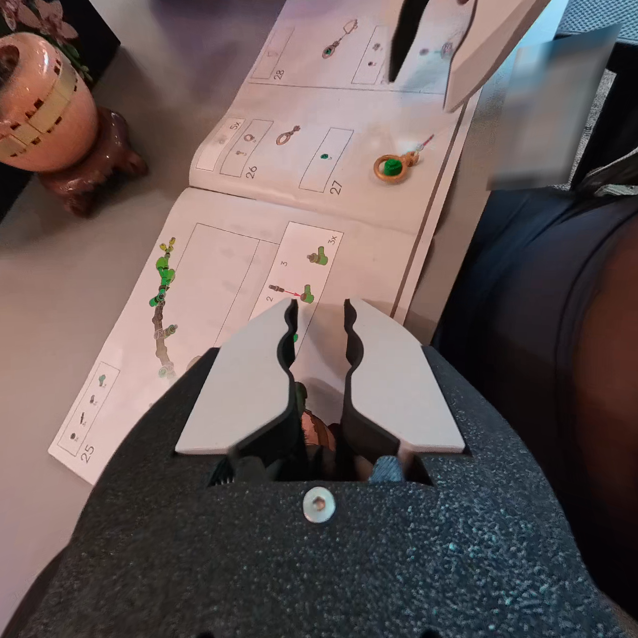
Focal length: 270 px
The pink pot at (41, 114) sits 156 millimeters from the camera.
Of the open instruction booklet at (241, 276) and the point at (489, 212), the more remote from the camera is the point at (489, 212).
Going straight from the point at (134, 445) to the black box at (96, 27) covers 392 millimeters.
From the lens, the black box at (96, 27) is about 251 millimeters away.
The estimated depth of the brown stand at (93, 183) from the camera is 196 millimeters.
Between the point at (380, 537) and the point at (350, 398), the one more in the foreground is the point at (380, 537).
